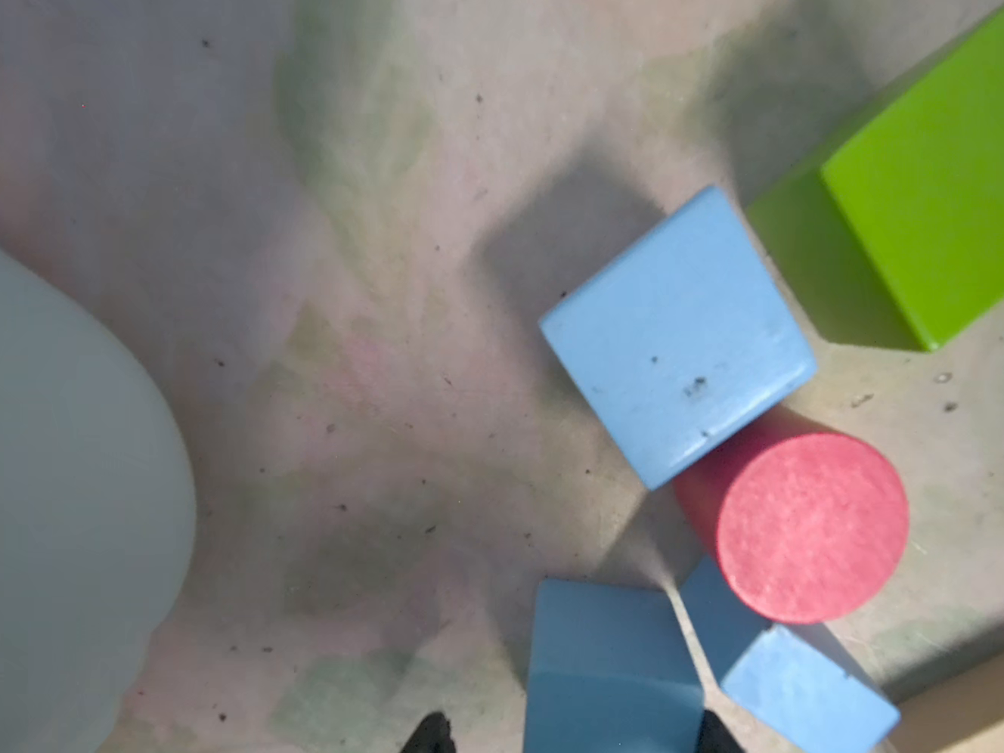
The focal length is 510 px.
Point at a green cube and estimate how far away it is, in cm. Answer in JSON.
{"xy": [949, 191], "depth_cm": 6.8}
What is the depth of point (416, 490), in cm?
10.3
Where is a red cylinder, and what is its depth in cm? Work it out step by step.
Location: (793, 500)
Opposite edges: (722, 573), (885, 457)
Apparent size = √((885 − 722)² + (573 − 457)²) = 200 px
True size ≈ 2.9 cm
Depth = focal length × true size ÷ apparent size = 510 × 2.9 ÷ 200 = 7.4 cm
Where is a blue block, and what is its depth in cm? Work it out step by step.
Location: (677, 339)
Opposite edges: (589, 404), (769, 275)
Apparent size = √((769 − 589)² + (404 − 275)²) = 221 px
True size ≈ 3.0 cm
Depth = focal length × true size ÷ apparent size = 510 × 3.0 ÷ 221 = 6.9 cm
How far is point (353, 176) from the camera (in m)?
0.089
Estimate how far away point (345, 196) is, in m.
0.090
